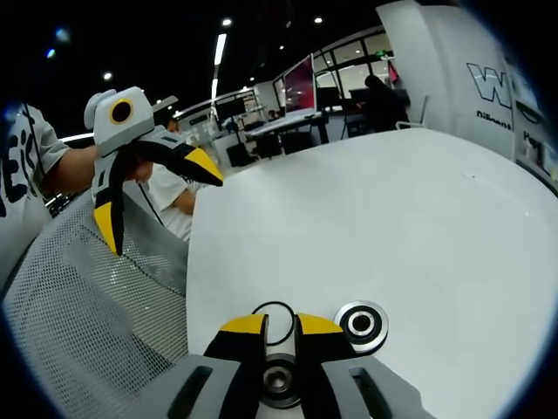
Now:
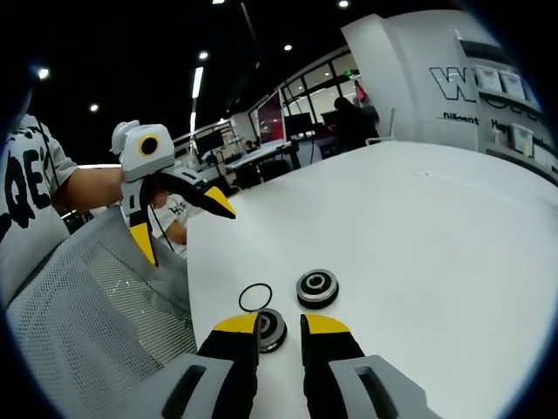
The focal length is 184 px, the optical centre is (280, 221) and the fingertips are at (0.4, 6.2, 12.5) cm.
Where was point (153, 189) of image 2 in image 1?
[134, 161]
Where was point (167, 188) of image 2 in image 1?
[148, 157]
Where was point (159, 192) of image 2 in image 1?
[142, 163]
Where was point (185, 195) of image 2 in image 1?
[166, 163]
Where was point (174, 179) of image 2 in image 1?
[157, 148]
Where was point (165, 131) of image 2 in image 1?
[140, 94]
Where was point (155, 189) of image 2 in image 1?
[136, 161]
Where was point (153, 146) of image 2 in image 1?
[125, 112]
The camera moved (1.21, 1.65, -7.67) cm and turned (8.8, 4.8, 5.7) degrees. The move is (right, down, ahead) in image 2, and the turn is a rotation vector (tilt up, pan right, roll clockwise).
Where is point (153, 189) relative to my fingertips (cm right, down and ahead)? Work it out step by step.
Match in image 1: (134, 161)
Lens distortion: too large to triangulate
Estimated depth ≈ 22.0 cm
Right of the camera ≈ -18.6 cm
Down from the camera ≈ -4.6 cm
From the fingertips = (right, down, depth) - fingertips = (-18.6, -4.6, 22.0) - (0.4, 6.2, 12.5) = (-19.0, -10.8, 9.5) cm
If I closed now, would that point be between the fingertips? no
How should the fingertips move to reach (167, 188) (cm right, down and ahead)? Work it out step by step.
Match in image 1: (148, 157)
Lens distortion: too large to triangulate
Estimated depth ≈ 21.3 cm
Right of the camera ≈ -15.3 cm
Down from the camera ≈ -4.5 cm
From the fingertips = (right, down, depth) - fingertips = (-15.3, -4.5, 21.3) - (0.4, 6.2, 12.5) = (-15.7, -10.7, 8.8) cm
If I closed now, would that point be between the fingertips? no
